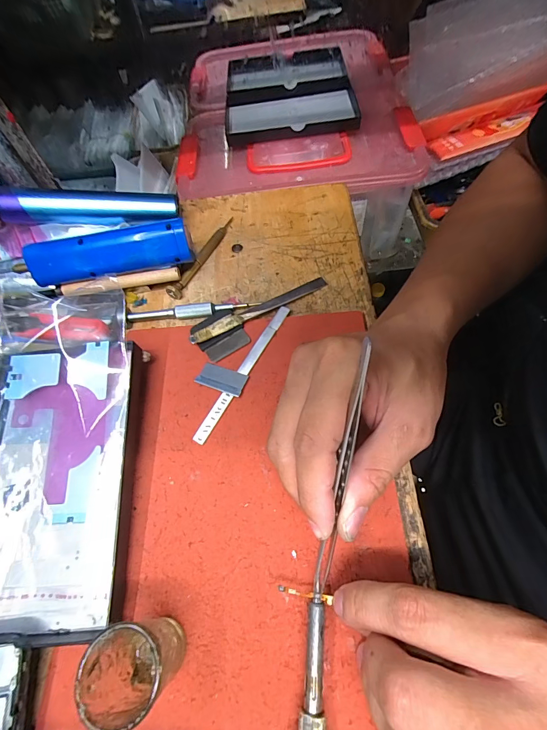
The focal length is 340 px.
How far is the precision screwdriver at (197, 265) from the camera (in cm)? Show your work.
Edges: (231, 217), (173, 299)
Actual size parallel to the image plane ≈ 9.4 cm
Size in the image = √((231 − 173)² + (299 − 217)²) = 100 px
Depth = focal length × actual size / size in the image = 340 × 9.4 / 100 = 32.0 cm
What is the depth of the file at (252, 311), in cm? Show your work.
Edges: (190, 340), (324, 280)
Actual size parallel to the image plane ≈ 12.2 cm
Size in the image = √((324 − 190)² + (340 − 280)²) = 147 px
Depth = focal length × actual size / size in the image = 340 × 12.2 / 147 = 28.2 cm
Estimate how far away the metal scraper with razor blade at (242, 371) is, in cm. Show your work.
Edges: (286, 306), (196, 443)
Actual size parallel to the image plane ≈ 12.4 cm
Size in the image = √((286 − 196)² + (443 − 306)²) = 164 px
Depth = focal length × actual size / size in the image = 340 × 12.4 / 164 = 25.7 cm
